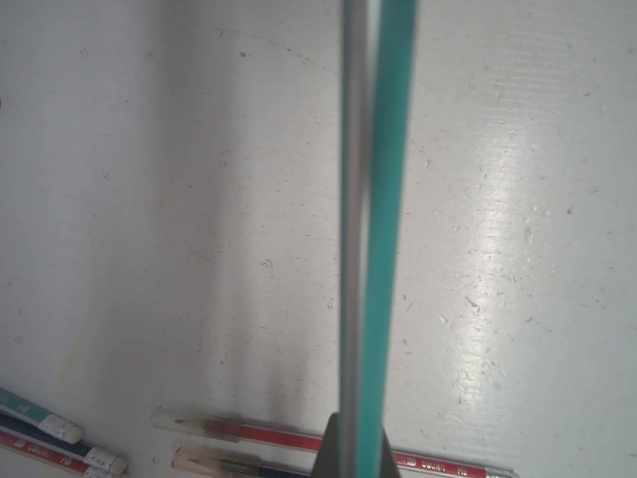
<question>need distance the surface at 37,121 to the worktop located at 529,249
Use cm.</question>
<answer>25.5 cm</answer>
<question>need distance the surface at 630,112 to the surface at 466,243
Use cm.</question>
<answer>9.5 cm</answer>
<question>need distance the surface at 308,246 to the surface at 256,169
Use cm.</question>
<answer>4.4 cm</answer>
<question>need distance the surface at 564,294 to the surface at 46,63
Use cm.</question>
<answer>28.0 cm</answer>
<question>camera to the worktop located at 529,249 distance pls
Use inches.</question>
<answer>5.4 in</answer>
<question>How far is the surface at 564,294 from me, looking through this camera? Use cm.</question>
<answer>13.6 cm</answer>
